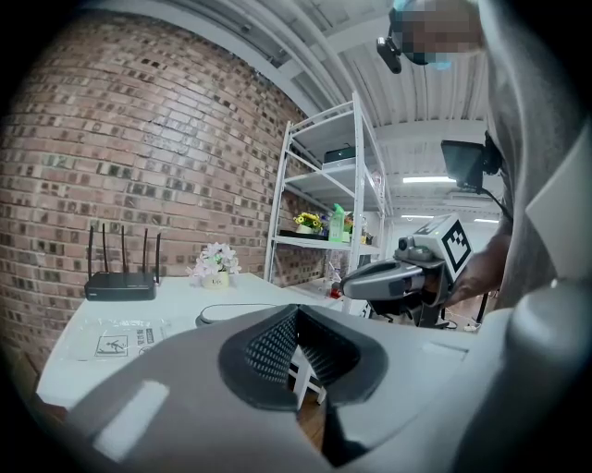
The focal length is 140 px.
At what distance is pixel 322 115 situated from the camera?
792mm

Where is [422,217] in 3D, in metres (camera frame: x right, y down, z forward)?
(4.578, -0.655, 3.972)

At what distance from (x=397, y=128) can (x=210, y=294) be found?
2889 millimetres

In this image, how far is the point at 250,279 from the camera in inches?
29.75

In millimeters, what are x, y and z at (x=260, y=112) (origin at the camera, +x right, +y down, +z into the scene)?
(-263, -939, 834)

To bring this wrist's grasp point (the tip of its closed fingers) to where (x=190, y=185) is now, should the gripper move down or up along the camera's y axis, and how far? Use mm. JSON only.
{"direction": "up", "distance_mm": 310}

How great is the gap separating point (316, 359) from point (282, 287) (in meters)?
1.143

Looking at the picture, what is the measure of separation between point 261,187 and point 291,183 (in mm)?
242

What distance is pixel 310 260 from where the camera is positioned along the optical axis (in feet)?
4.705

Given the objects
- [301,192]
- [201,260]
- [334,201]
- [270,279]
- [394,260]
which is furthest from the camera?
[334,201]

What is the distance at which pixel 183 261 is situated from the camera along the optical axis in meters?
0.588

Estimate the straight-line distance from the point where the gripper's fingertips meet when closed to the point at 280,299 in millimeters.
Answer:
504

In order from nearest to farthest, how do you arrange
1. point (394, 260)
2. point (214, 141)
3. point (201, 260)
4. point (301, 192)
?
point (394, 260) < point (201, 260) < point (214, 141) < point (301, 192)

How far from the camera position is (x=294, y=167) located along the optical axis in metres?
1.172

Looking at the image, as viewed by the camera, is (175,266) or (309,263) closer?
(175,266)

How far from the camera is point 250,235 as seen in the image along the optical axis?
0.887 metres

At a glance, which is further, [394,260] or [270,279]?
[270,279]

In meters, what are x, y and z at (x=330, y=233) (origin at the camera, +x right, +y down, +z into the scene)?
(0.206, -0.014, 0.791)

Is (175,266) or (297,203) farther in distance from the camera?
(297,203)

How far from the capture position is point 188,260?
0.606 meters

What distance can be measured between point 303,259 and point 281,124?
1250mm

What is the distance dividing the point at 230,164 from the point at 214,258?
0.566 metres

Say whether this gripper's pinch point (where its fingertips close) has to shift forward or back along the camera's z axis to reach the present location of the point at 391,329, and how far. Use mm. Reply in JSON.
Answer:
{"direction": "back", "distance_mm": 56}

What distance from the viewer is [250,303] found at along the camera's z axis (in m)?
0.482

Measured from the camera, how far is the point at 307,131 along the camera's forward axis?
3.084ft

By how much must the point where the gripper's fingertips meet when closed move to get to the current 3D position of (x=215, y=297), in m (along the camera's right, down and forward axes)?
(-0.315, 0.187, 0.357)

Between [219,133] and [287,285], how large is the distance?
1.240 m
